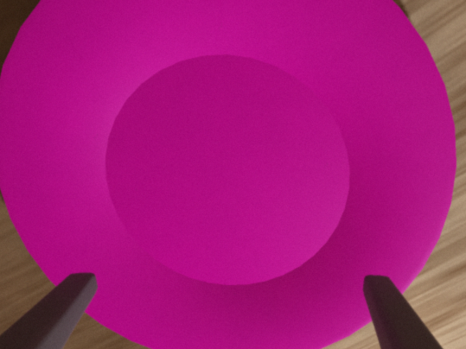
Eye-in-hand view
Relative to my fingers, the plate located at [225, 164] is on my left.
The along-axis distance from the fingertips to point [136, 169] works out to 8.8 cm.
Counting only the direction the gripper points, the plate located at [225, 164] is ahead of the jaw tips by 8.7 cm.
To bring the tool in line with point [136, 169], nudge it left.
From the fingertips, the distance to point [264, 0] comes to 10.4 cm.
